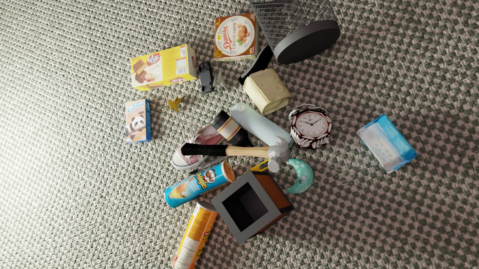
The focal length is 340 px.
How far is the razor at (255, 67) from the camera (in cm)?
108.3
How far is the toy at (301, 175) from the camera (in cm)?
100.6
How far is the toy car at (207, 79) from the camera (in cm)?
115.1
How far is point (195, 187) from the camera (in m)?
1.051
